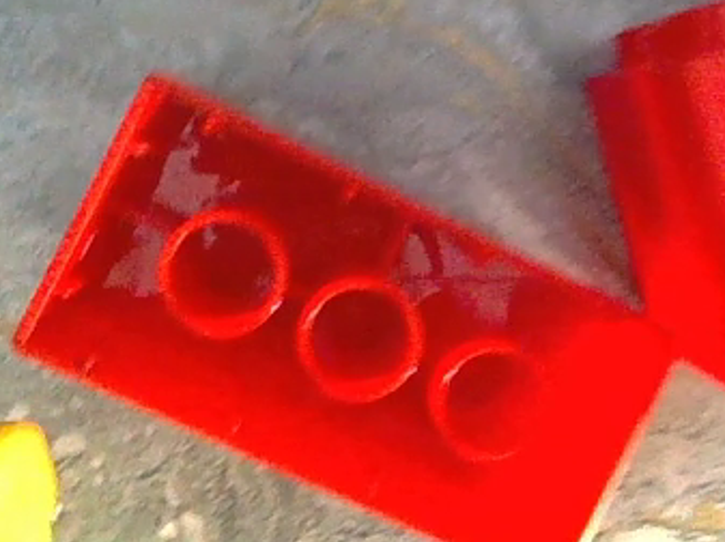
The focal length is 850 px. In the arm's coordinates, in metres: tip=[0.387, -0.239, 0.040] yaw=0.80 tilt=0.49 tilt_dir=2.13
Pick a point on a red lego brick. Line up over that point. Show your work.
Red lego brick: at (239, 284)
Going straight down, the gripper lands at: (422, 469)
Gap right in the image ≈ -0.020 m
Gap up in the image ≈ 0.021 m
Image right, in the arm's axes = (cos(yaw), sin(yaw)) = (cos(0.80), sin(0.80)) = (0.697, 0.717)
Image up, in the arm's axes = (-sin(yaw), cos(yaw)) = (-0.717, 0.697)
Move = gap right × image right + gap up × image up = -0.020 × (0.697, 0.717) + 0.021 × (-0.717, 0.697) = (-0.029, 0.000) m
New position = tip + move = (0.387, -0.239) + (-0.029, 0.000) = (0.358, -0.239) m
Length of the move = √((-0.029)² + 0.000²) = 0.029 m
Lined up before moving (within 0.02 m)? 0.029 ≥ 0.02, so no
